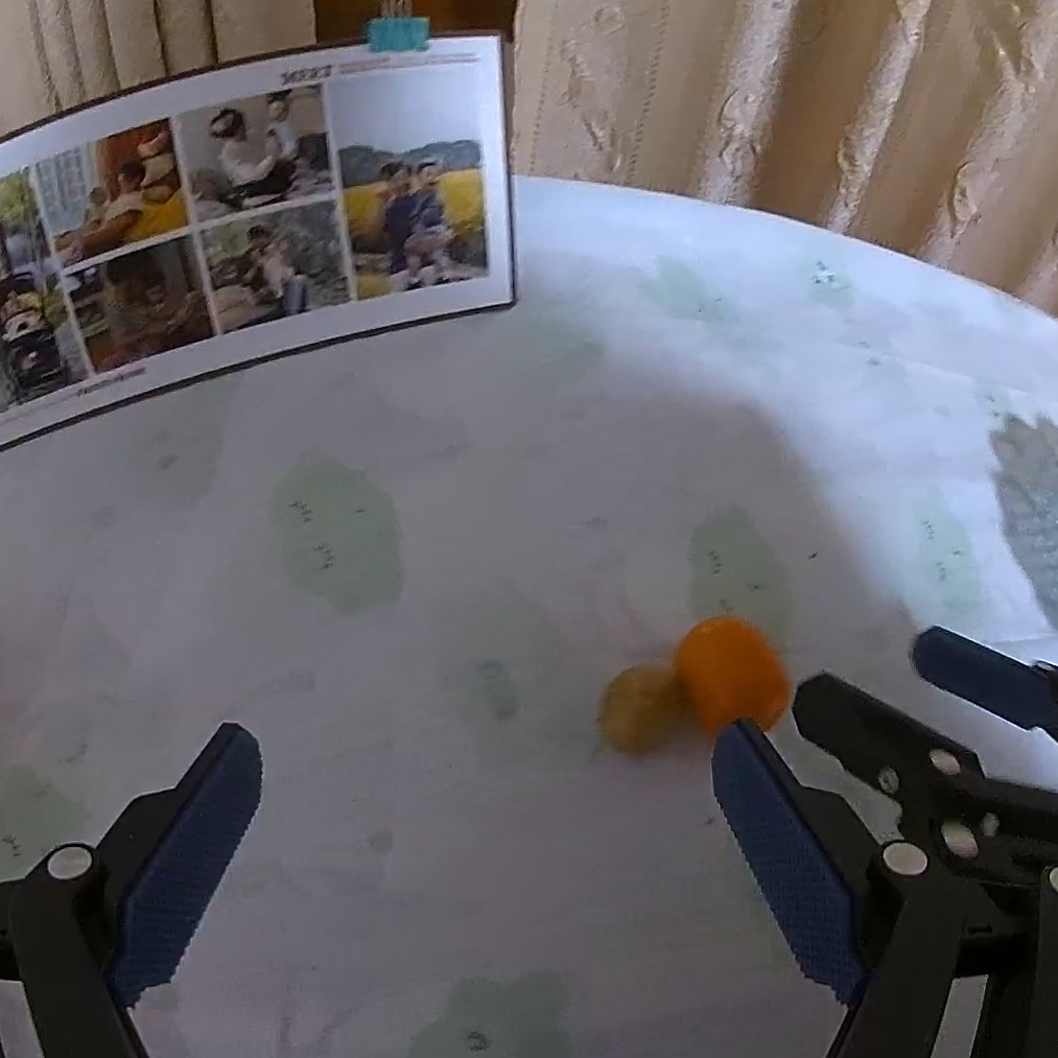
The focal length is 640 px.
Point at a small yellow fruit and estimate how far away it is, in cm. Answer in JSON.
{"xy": [640, 713], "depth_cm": 18.4}
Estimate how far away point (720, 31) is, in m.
0.372
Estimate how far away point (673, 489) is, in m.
0.255
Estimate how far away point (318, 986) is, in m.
0.152
